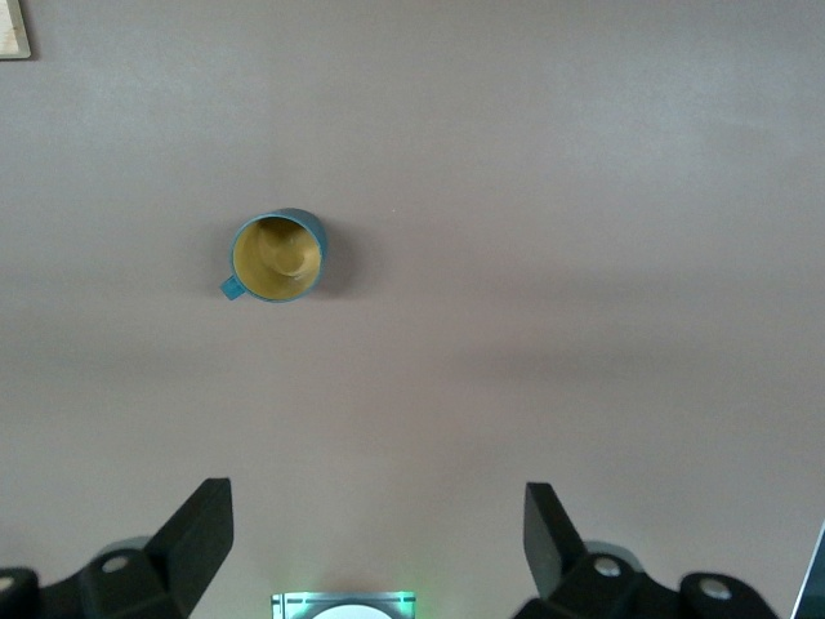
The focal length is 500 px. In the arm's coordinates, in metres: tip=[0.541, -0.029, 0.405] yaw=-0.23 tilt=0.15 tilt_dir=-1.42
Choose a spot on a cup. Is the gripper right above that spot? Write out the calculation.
Cup: pixel (279, 248)
Going straight down, the gripper lands at: (381, 272)
Offset right in the image ≈ -0.110 m
Offset up in the image ≈ 0.030 m
Image right, in the arm's axes = (cos(yaw), sin(yaw)) = (cos(-0.23), sin(-0.23)) = (0.974, -0.228)
Image up, in the arm's axes = (-sin(yaw), cos(yaw)) = (0.228, 0.974)
Move = offset right · image right + offset up · image up = -0.110 · (0.974, -0.228) + 0.030 · (0.228, 0.974) = (-0.100, 0.054) m
Target = tip + move = (0.541, -0.029) + (-0.100, 0.054) = (0.441, 0.025) m
Distance to move = √((-0.100)² + 0.054²) = 0.114 m
Lined up (within 0.02 m)? 0.114 ≥ 0.02, so no
